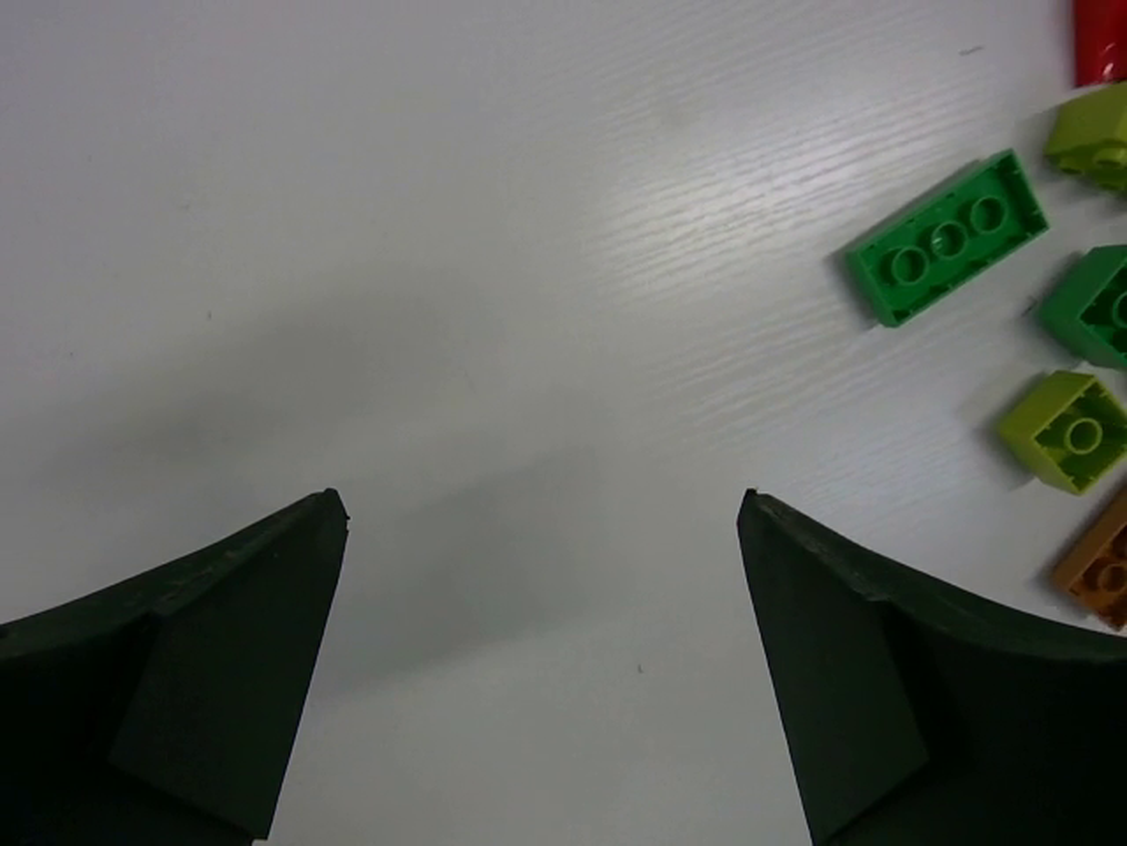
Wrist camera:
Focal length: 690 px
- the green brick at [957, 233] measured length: 65 mm
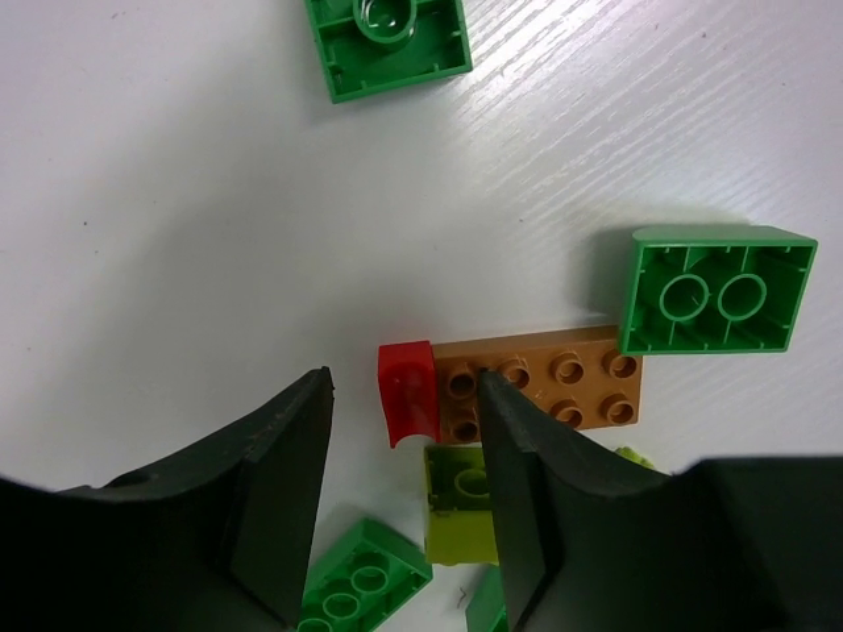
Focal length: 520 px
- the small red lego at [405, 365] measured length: 26 mm
